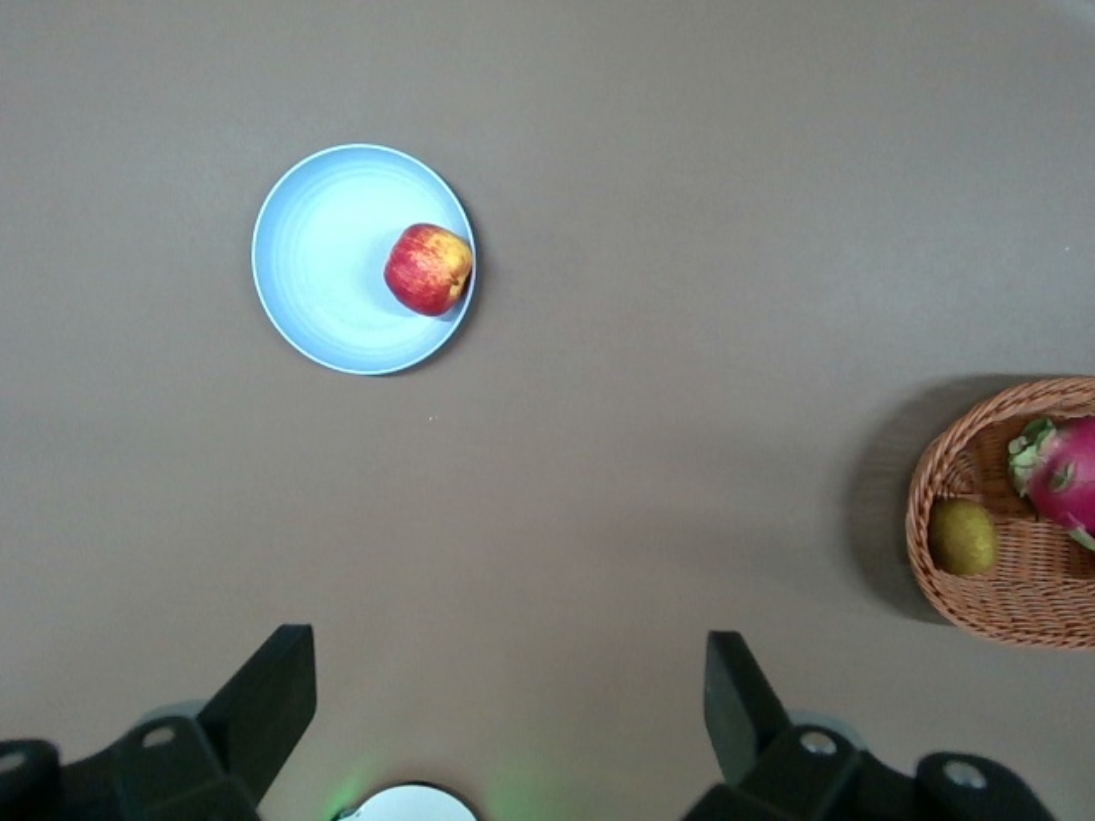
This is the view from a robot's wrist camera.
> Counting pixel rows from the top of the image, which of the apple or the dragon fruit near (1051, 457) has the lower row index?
the apple
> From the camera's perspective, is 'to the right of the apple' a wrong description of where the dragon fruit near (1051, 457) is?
no
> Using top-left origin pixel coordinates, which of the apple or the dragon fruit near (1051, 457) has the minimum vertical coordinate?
the apple
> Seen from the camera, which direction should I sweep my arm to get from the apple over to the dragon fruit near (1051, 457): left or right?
right
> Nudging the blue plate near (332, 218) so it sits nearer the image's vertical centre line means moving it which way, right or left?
right
